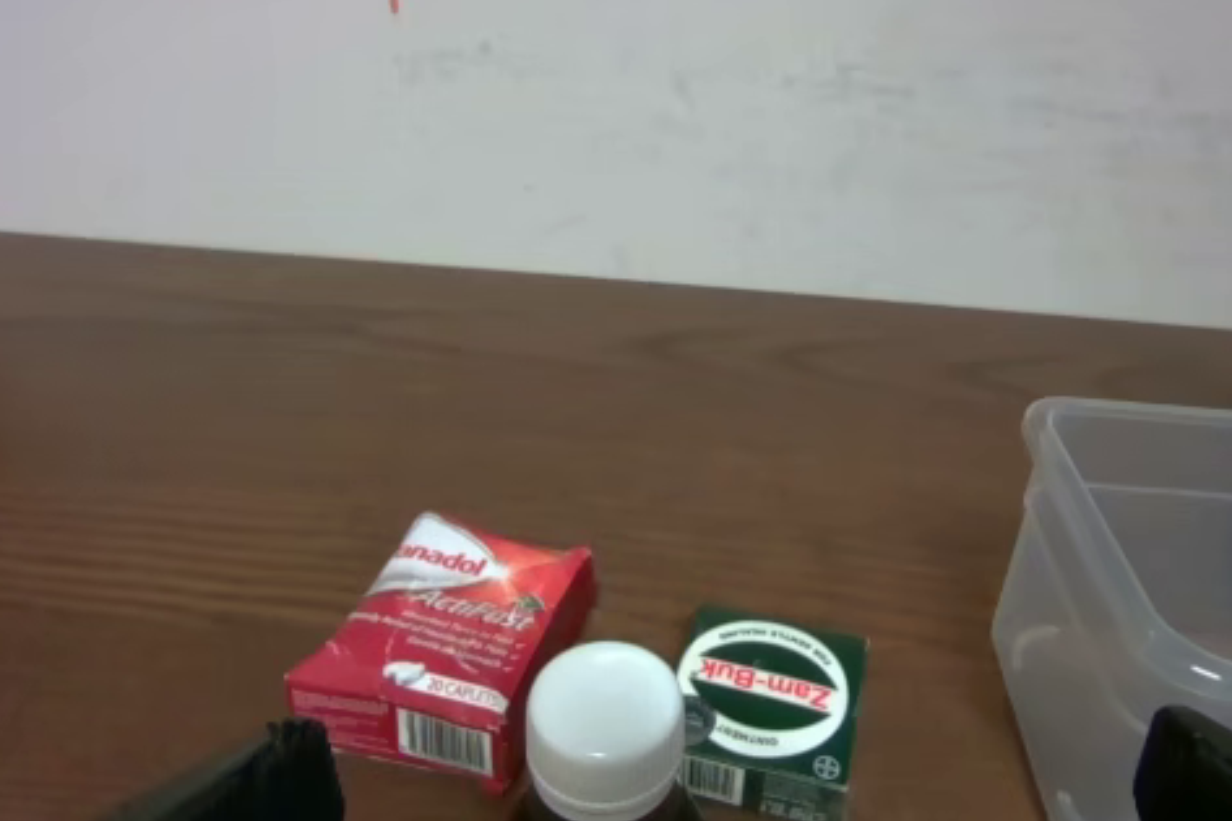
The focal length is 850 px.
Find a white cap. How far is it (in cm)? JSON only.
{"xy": [602, 707], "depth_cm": 15.9}
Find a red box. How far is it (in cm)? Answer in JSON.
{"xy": [412, 686], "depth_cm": 25.3}
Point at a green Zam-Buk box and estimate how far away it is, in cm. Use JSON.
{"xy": [772, 673], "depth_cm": 27.9}
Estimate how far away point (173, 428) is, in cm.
41.5
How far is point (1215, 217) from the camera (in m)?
0.575
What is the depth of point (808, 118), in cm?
54.5
